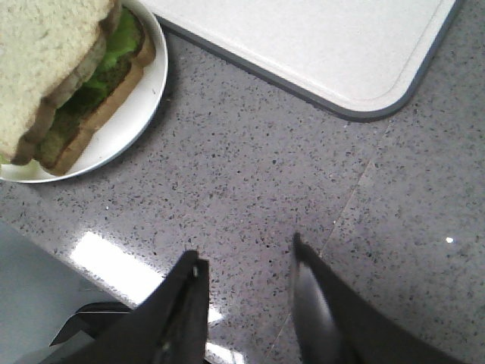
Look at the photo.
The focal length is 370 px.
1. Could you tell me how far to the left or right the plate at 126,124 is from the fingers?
9.2 centimeters to the left
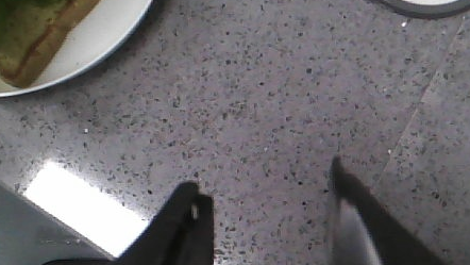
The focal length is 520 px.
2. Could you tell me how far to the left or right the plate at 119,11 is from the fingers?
8.5 centimeters to the left
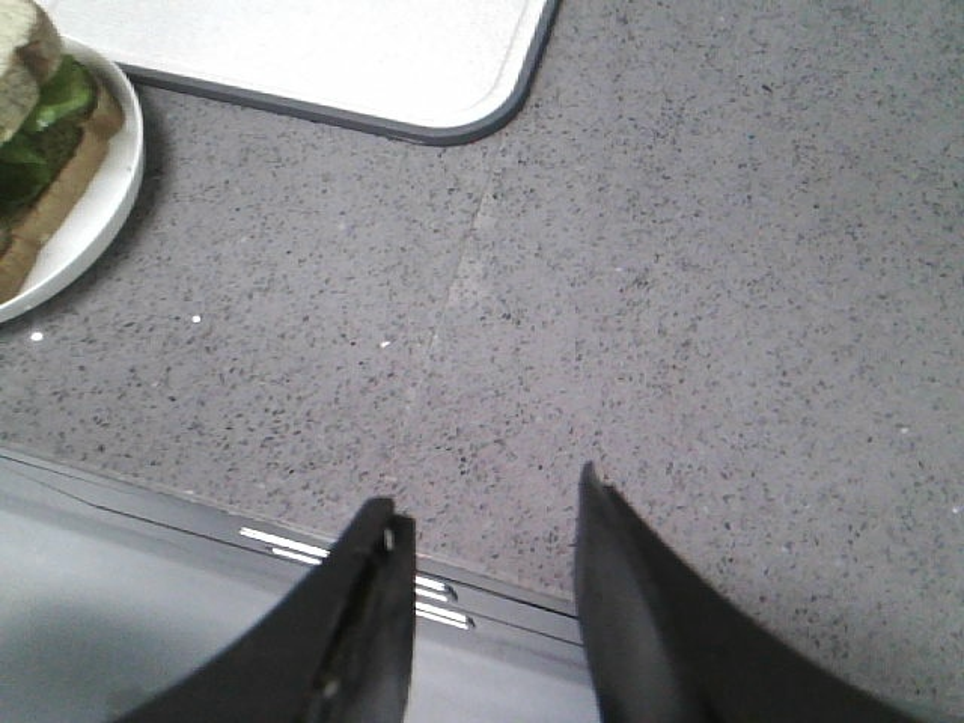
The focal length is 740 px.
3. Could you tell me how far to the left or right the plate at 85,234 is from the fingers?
19.1 centimeters to the left
